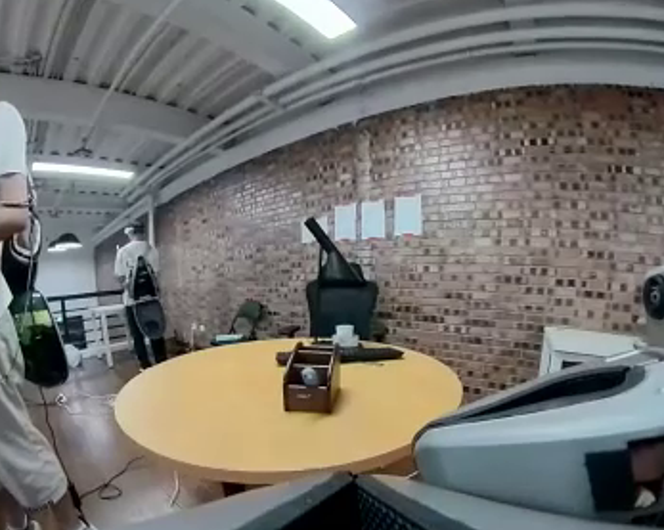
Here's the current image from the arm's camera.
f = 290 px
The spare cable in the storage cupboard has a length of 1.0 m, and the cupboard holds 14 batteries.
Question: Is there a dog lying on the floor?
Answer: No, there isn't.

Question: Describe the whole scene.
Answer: A round, light wooden table stands in an indoor room, with a dark caddy-like box and a white cup on it. Behind it are a dark chair with a black tube-shaped object on it and a brick wall with white sheets of paper. Two people are on the left, and a pale grey machine-like object fills the lower right.

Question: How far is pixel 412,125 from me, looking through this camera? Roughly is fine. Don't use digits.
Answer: two hundred nineteen centimetres

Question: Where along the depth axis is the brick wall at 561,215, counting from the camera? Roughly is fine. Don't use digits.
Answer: one hundred fifty-seven centimetres

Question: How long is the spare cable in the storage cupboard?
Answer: The spare cable is 1.0 m long.

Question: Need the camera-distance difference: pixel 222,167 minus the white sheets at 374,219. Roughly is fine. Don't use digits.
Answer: one hundred twenty-two centimetres

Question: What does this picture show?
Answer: It shows a workspace with a round wooden table, a brick wall and two people off to the left.

